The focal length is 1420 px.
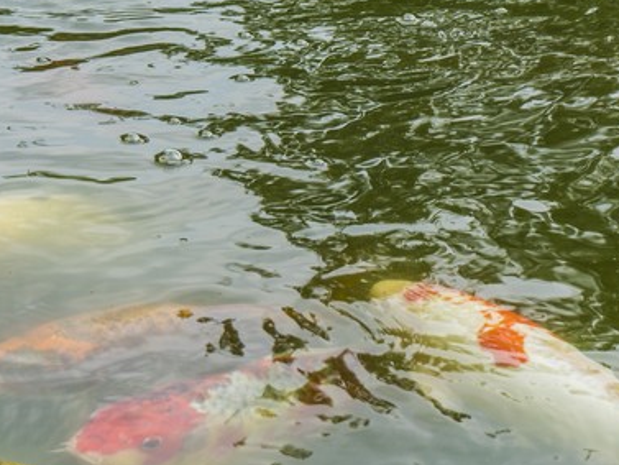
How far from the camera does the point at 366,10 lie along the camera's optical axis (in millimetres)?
6925

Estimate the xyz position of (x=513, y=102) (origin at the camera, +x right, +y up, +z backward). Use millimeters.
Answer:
(876, 560, -6152)

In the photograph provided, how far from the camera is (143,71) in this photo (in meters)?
6.56

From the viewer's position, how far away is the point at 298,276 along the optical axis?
5.15 m

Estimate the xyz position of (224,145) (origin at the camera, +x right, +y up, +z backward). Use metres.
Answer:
(-0.36, 0.37, -5.96)

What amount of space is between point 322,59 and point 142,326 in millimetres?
2048

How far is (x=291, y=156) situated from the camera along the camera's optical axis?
5849 millimetres

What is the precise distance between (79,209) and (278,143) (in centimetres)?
89

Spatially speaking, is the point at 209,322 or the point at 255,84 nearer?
the point at 209,322

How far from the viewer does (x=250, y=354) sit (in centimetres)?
477

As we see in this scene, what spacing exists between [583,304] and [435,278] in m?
0.52

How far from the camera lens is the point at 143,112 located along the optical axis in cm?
625

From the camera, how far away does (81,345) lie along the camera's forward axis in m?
4.85

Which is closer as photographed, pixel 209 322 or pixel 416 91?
pixel 209 322

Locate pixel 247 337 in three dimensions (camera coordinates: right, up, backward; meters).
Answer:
(-0.21, -0.36, -4.86)

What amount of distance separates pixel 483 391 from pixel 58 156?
7.56ft

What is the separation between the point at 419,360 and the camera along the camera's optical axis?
468cm

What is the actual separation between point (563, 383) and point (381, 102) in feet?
6.67

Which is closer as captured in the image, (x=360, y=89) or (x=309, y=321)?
(x=309, y=321)

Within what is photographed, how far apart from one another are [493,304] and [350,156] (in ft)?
3.81

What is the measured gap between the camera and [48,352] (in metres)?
4.83
